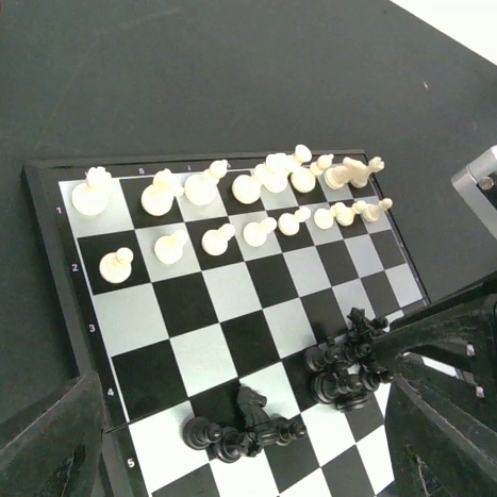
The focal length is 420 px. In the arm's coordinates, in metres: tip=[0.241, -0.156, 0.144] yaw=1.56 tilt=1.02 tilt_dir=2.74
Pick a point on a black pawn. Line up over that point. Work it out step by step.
Black pawn: at (201, 433)
Where the gripper would land: (108, 432)
Offset right in the picture ≈ 0.041 m
Offset up in the picture ≈ 0.000 m
Picture right, in the arm's axes = (cos(yaw), sin(yaw)) = (cos(1.56), sin(1.56)) = (0.011, 1.000)
Picture up, in the arm's axes = (-sin(yaw), cos(yaw)) = (-1.000, 0.011)
Move = offset right × picture right + offset up × picture up = 0.041 × (0.011, 1.000) + 0.000 × (-1.000, 0.011) = (0.000, 0.041) m
Target = tip + move = (0.241, -0.156) + (0.000, 0.041) = (0.241, -0.115) m
Length of the move = √(0.000² + 0.041²) = 0.041 m
Lined up to begin with (within 0.02 m)? 0.041 ≥ 0.02, so no
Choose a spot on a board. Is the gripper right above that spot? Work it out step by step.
Board: at (201, 327)
Where the gripper would land: (108, 432)
Offset right in the picture ≈ 0.042 m
Offset up in the picture ≈ 0.055 m
Picture right, in the arm's axes = (cos(yaw), sin(yaw)) = (cos(1.56), sin(1.56)) = (0.011, 1.000)
Picture up, in the arm's axes = (-sin(yaw), cos(yaw)) = (-1.000, 0.011)
Move = offset right × picture right + offset up × picture up = 0.042 × (0.011, 1.000) + 0.055 × (-1.000, 0.011) = (-0.055, 0.043) m
Target = tip + move = (0.241, -0.156) + (-0.055, 0.043) = (0.186, -0.113) m
Length of the move = √((-0.055)² + 0.043²) = 0.070 m
Lined up (within 0.02 m)? 0.070 ≥ 0.02, so no
